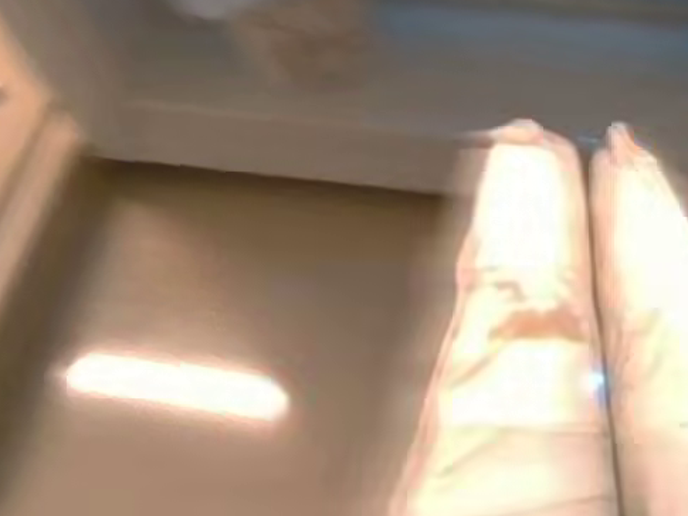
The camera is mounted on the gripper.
Query: What depth would a depth sensor at the camera report for the point at (x=275, y=177)?
Result: 0.373 m.
Query: How far would I have to move to get from the point at (x=263, y=340) to the point at (x=251, y=210) in a straight line?
Result: 0.055 m.
Query: Find the real distance, not the image one, between the point at (x=663, y=105) and the point at (x=142, y=305).
Result: 0.201 m.
Query: Where along the depth axis is the point at (x=224, y=401), counting from the camera?
Result: 0.334 m.
